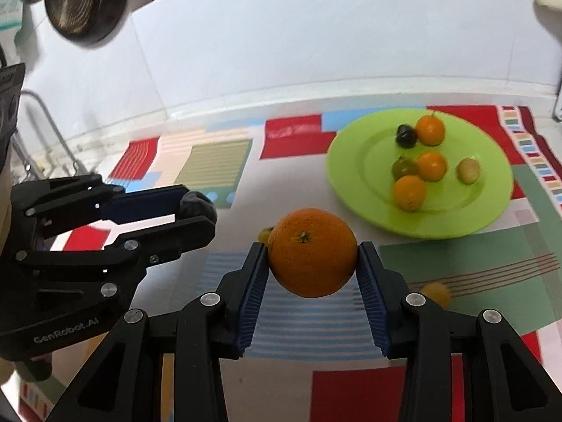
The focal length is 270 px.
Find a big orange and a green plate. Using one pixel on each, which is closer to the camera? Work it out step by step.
Big orange: at (311, 257), depth ~ 9.9 cm
Green plate: at (362, 153), depth ~ 31.9 cm
Compare the depths: 9.9 < 31.9
Closer to the camera: big orange
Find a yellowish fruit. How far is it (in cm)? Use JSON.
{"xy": [437, 290], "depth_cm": 16.9}
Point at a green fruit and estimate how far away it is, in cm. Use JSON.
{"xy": [405, 167], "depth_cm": 26.6}
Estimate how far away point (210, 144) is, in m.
0.396
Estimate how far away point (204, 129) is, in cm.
41.0
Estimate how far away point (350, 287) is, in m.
0.207
